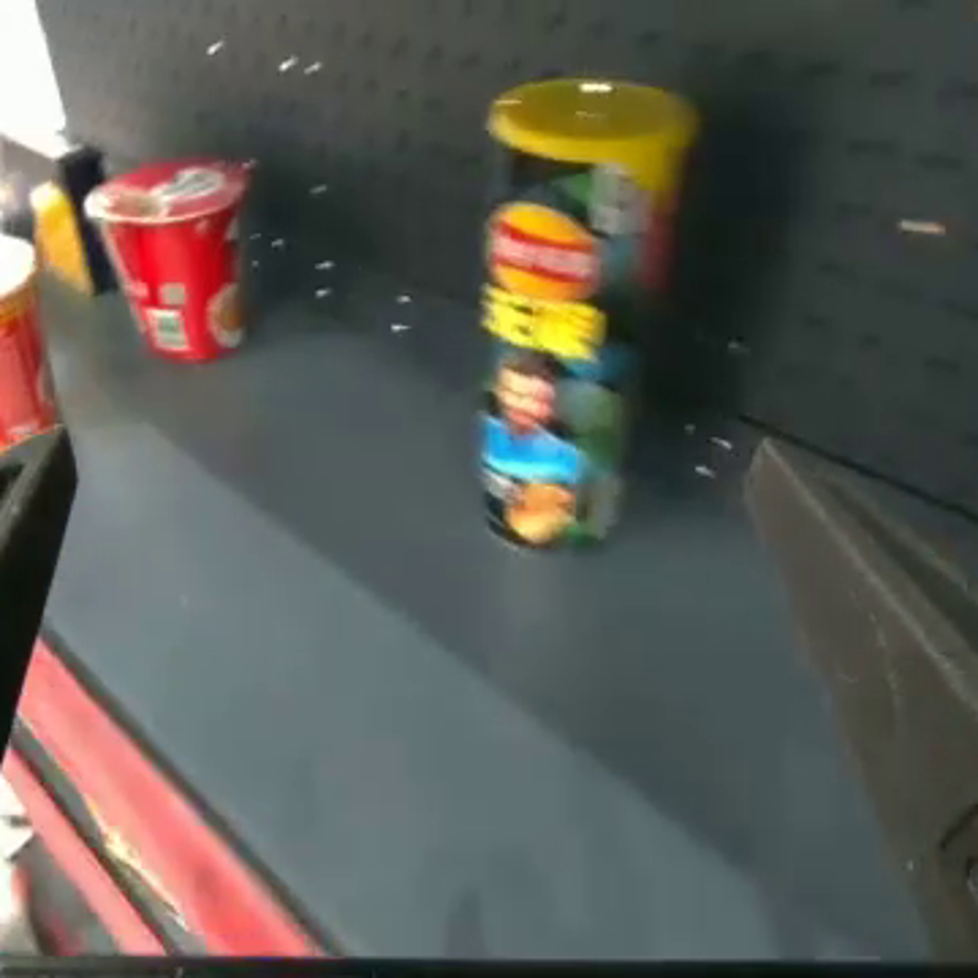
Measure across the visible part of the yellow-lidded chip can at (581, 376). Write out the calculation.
Actual size ≈ 20.3 cm
Edge pixels: (574, 541), (595, 80)
Apparent size = √((595 − 574)² + (541 − 80)²) = 461 px
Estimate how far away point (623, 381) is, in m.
0.389
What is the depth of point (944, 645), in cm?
8.6
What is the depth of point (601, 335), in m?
0.371
